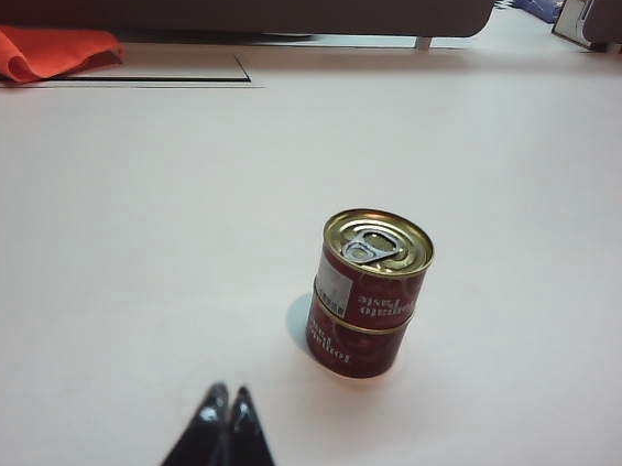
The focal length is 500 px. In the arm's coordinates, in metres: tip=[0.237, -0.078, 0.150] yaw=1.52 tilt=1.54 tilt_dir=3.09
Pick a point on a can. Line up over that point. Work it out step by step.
Can: at (375, 253)
Spot straight below the gripper: below the picture
Gap right in the picture ≈ 0.060 m
Gap up in the picture ≈ 0.134 m
Picture right, in the arm's axes = (cos(yaw), sin(yaw)) = (cos(1.52), sin(1.52)) = (0.051, 0.999)
Picture up, in the arm's axes = (-sin(yaw), cos(yaw)) = (-0.999, 0.051)
Move = gap right × picture right + gap up × picture up = 0.060 × (0.051, 0.999) + 0.134 × (-0.999, 0.051) = (-0.131, 0.067) m
New position = tip + move = (0.237, -0.078) + (-0.131, 0.067) = (0.106, -0.011) m
Distance to move = √((-0.131)² + 0.067²) = 0.147 m
Lined up before the move (within 0.02 m)? 0.147 ≥ 0.02, so no
